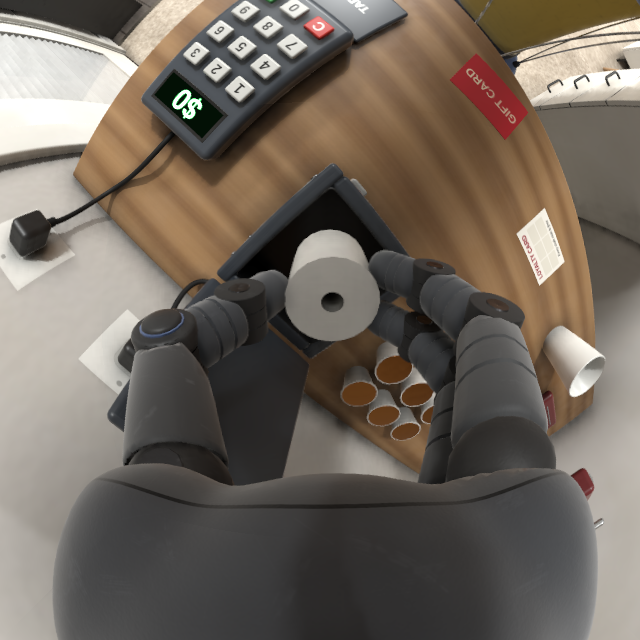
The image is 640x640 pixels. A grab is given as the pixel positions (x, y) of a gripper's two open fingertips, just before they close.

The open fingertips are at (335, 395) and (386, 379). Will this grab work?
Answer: Yes

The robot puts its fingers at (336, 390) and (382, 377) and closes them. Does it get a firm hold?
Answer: Yes

